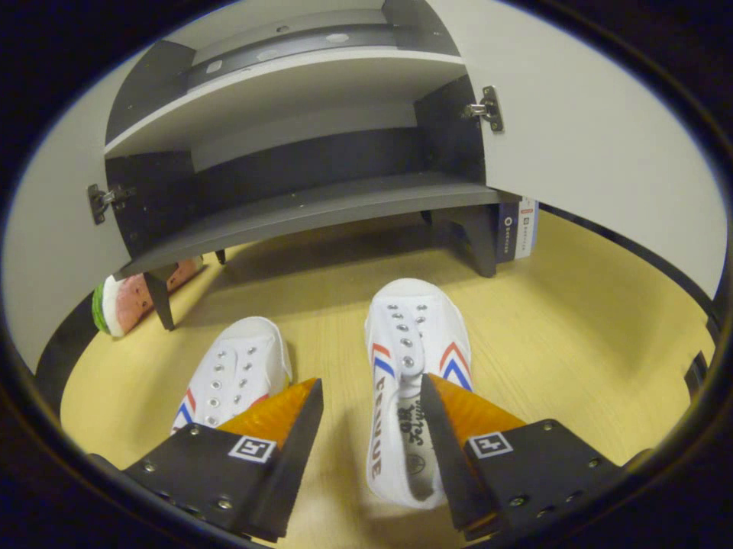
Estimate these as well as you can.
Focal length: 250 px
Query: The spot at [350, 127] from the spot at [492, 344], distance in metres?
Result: They're about 0.467 m apart.
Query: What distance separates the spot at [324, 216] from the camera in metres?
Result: 0.206 m or so.
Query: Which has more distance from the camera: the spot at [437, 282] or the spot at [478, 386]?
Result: I think the spot at [437, 282].
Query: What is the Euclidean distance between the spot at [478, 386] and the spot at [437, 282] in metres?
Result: 0.164 m
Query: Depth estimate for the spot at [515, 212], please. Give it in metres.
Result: The camera is 0.282 m from the spot at [515, 212].
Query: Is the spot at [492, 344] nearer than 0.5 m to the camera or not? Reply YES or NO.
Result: YES.
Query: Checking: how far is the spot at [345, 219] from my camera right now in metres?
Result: I'd say 0.210 m.
